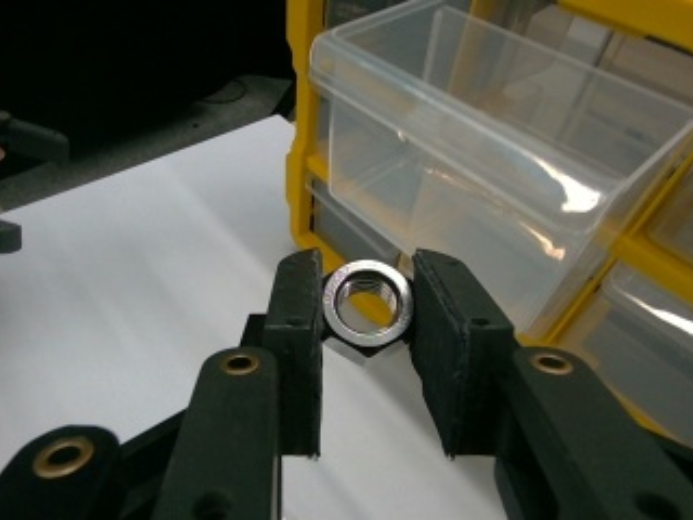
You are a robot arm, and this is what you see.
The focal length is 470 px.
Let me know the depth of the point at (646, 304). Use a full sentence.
The estimated depth of the point at (646, 304) from the camera is 24.0 cm.
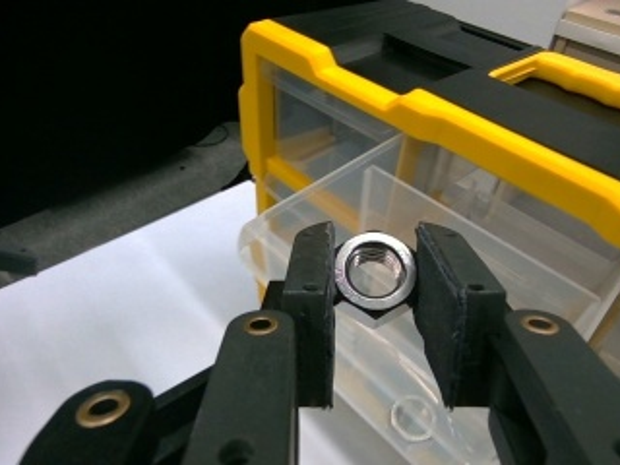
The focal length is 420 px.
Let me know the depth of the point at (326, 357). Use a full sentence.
The estimated depth of the point at (326, 357) from the camera is 7.9 cm.
